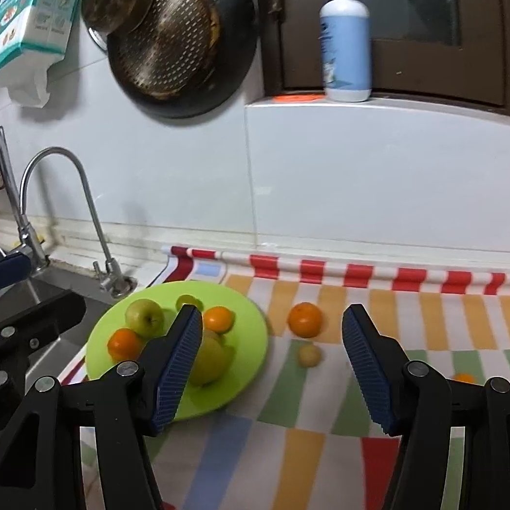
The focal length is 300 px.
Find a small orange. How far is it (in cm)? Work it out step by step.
Location: (304, 319)
Edge pixels: (287, 320), (323, 320)
Size in pixels = 323 - 287 = 36 px
True size ≈ 4.1 cm
Distance from the camera = focal length * true size / size in pixels = 300 * 4.1 / 36 = 34.2 cm
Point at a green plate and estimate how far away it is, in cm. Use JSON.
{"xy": [247, 337], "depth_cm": 32.5}
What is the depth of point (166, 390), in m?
0.073
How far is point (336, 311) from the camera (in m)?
0.373
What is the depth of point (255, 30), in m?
0.299
